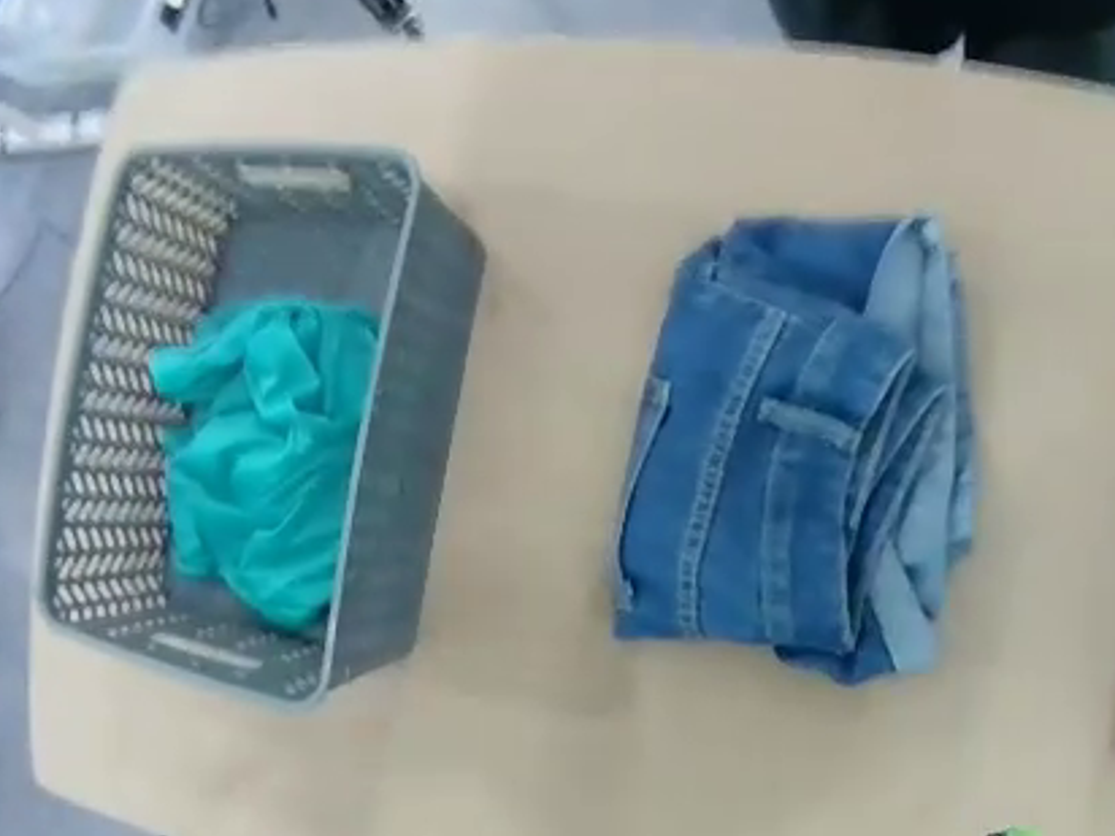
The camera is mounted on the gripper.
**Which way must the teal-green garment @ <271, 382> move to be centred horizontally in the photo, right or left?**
Right.

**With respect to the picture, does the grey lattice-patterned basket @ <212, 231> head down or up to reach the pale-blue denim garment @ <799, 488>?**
Down.

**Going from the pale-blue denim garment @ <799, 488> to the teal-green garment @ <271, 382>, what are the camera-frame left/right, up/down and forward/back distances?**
Left 11.3 inches / up 2.3 inches / back 0.8 inches.

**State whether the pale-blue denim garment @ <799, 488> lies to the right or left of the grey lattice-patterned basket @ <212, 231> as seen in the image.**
Right.

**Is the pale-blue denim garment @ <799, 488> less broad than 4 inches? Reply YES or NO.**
NO.

